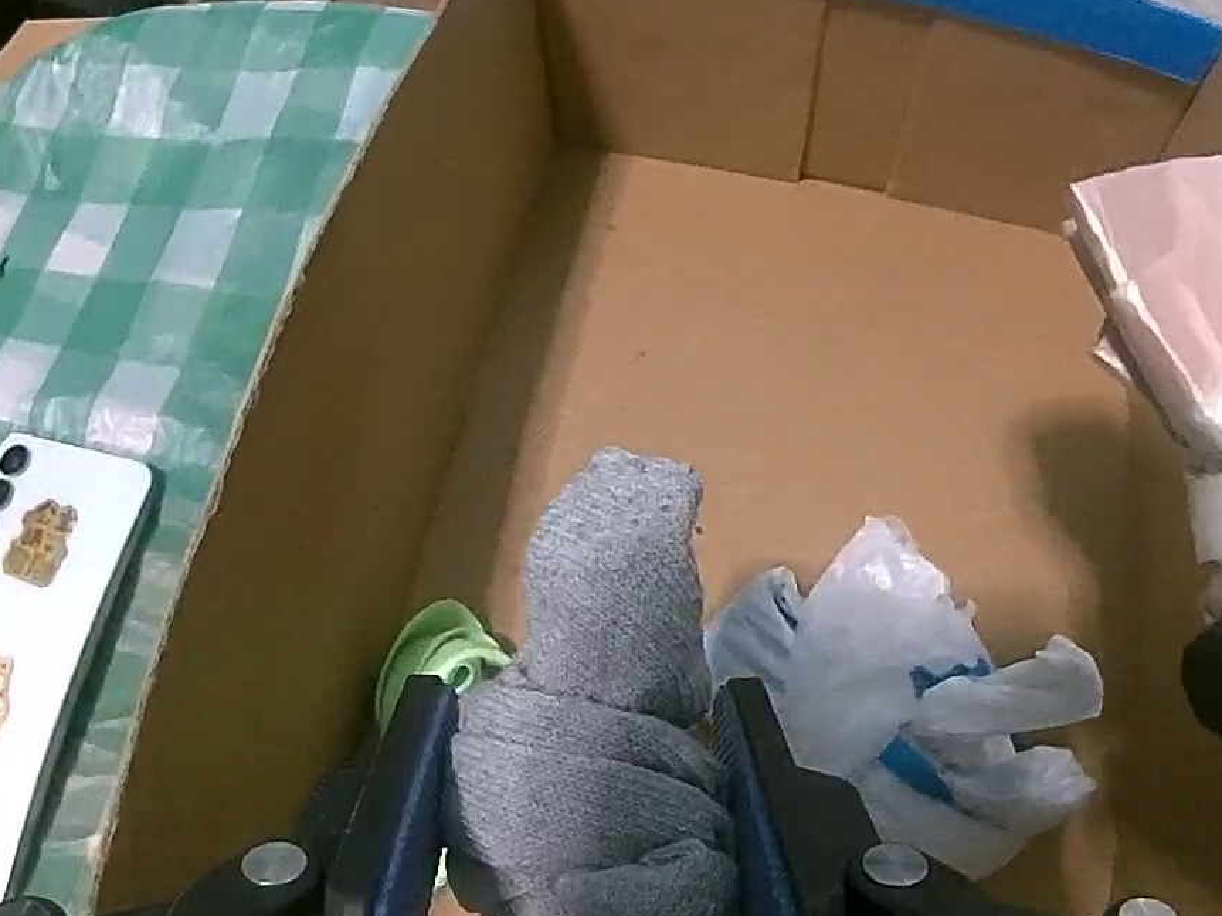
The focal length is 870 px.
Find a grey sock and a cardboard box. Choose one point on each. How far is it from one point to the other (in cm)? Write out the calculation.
Grey sock: pixel (586, 820), depth ≈ 9.3 cm
Cardboard box: pixel (712, 186), depth ≈ 29.9 cm
Difference in the image plane ≈ 15.0 cm
Depth difference = 29.9 - 9.3 = 20.6 cm
Total distance = √(difference in the image plane² + depth difference²) = √(15.0² + 20.6²) = 25.5 cm
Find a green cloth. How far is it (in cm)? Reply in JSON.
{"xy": [82, 257], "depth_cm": 31.1}
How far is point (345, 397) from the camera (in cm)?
18.2
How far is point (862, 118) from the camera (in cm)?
26.3
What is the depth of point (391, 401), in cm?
20.9
